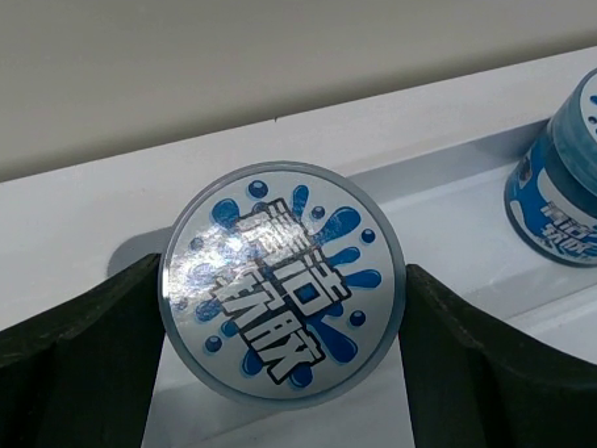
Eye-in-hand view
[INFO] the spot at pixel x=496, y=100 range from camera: 28.8 cm
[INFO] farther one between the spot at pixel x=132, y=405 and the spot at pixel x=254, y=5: the spot at pixel x=254, y=5
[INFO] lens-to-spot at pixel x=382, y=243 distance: 13.0 cm
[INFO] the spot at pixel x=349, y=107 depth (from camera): 28.0 cm
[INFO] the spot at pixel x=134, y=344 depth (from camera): 11.7 cm
